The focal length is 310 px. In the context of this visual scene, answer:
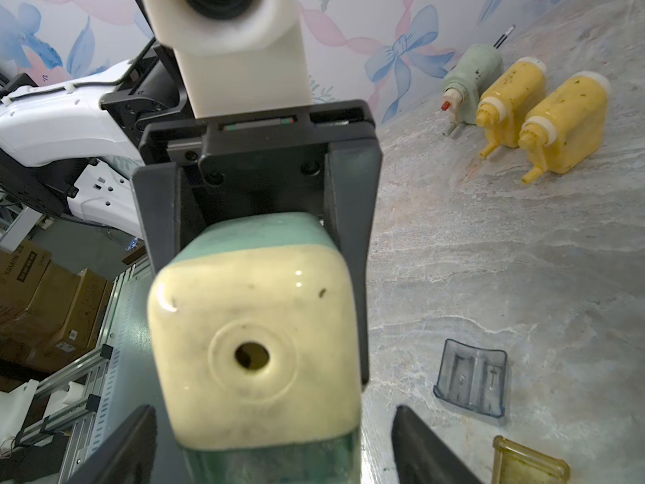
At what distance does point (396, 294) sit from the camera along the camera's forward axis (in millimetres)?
435

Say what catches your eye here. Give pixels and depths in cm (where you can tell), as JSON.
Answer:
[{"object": "tray", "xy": [472, 380], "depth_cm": 34.4}, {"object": "cartons", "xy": [1, 280]}]

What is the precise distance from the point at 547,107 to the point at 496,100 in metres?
0.063

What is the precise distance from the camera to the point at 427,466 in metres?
0.076

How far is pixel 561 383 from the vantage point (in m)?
0.315

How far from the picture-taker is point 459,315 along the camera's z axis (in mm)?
384

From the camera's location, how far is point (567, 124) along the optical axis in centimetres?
37.3

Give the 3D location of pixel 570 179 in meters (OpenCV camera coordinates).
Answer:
(0.289, -0.068, 0.414)

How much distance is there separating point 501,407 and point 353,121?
0.316 metres

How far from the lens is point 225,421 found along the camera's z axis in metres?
0.074

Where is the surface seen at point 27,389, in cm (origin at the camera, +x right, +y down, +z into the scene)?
(-73.3, 34.4, 65.9)

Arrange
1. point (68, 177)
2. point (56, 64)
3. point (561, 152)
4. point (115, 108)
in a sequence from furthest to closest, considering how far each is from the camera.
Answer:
point (56, 64) > point (561, 152) > point (68, 177) > point (115, 108)

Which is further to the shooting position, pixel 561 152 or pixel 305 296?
pixel 561 152

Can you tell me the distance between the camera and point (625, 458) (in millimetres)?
276

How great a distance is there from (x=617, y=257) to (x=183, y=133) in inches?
16.46

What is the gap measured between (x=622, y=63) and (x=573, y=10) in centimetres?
15.8

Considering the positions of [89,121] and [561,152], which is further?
[561,152]

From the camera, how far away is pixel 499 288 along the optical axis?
1.256 ft
